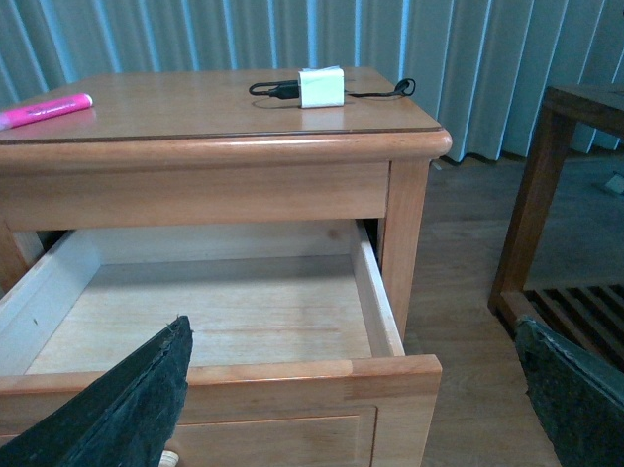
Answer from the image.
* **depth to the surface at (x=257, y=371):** 24.1 centimetres
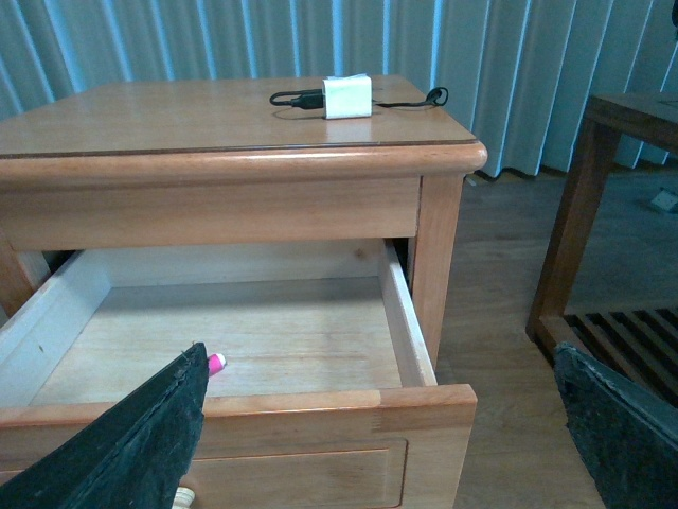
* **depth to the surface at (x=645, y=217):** 134.5 centimetres
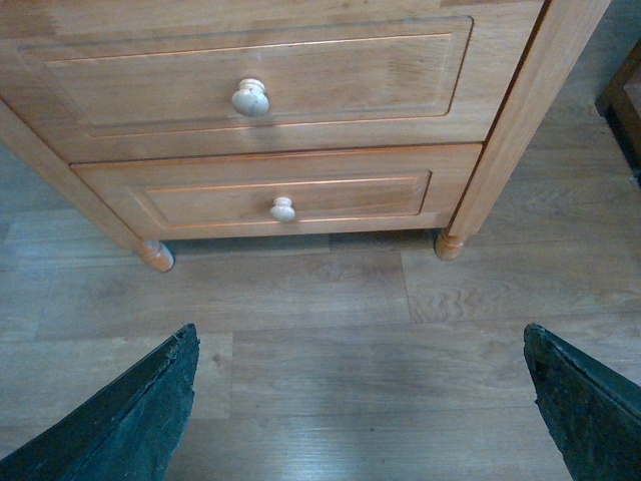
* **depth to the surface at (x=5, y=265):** 61.4 centimetres
